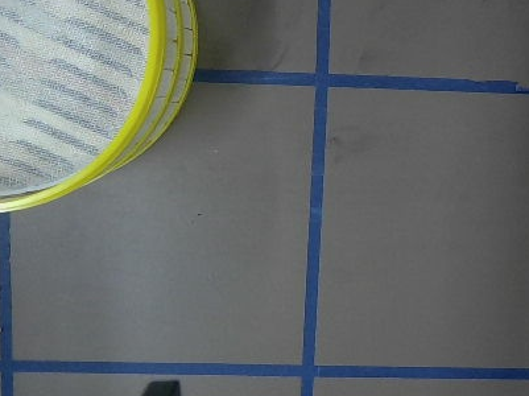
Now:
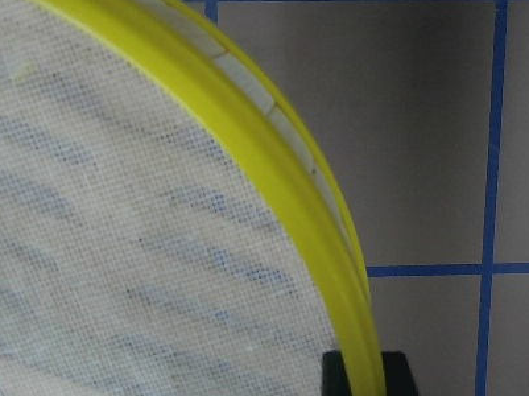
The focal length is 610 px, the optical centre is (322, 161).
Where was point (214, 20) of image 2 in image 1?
[323, 105]
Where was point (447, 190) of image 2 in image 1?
out of view
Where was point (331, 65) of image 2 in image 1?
[440, 156]
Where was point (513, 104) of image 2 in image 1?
out of view
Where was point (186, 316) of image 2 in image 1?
out of view
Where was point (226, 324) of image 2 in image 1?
out of view
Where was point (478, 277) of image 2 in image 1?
out of view
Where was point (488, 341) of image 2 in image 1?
out of view
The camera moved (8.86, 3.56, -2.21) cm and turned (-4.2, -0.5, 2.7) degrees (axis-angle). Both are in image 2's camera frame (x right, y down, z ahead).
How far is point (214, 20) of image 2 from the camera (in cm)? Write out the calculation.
Match in image 1: (323, 105)
Lens distortion: small
With the camera's turn undone = (323, 105) rotated by (4.2, 0.5, -2.7) degrees = (325, 59)
Disparity in x = 325 - 214 = 111 px
Pixels from centre = 325 - 322 = 3 px
Depth = (focal length * move right - pixels from centre * move ahead) / disparity = (610 * 8.86 - 3 * (-2.21)) / 111 = (5404.6 - (-6.63)) / 111 = 5411.23 / 111 = 48.7 cm
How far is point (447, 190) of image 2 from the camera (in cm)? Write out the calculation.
Match in image 1: out of view, so can't triangulate
Depth: about 52.8 cm
